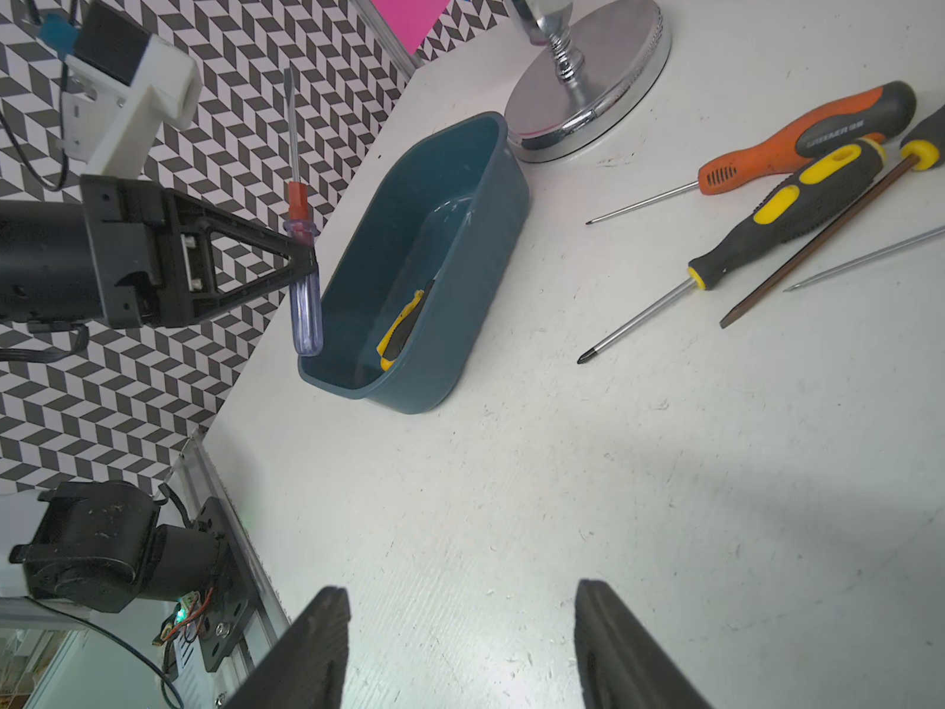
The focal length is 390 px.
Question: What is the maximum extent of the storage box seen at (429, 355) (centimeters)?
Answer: 22.9 cm.

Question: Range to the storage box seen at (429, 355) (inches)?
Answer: 10.5 in.

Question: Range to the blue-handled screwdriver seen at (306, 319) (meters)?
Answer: 0.266 m.

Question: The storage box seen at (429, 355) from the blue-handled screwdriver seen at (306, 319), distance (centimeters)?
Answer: 8.6 cm.

